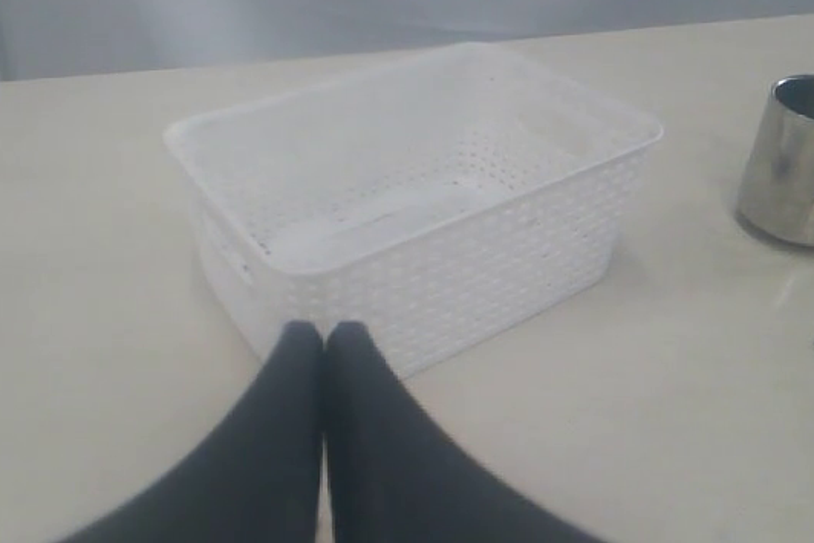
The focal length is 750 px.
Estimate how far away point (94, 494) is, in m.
0.325
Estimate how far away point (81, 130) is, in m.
0.620
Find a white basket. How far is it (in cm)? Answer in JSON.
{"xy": [429, 198], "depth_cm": 51.1}
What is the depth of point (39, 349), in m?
0.403
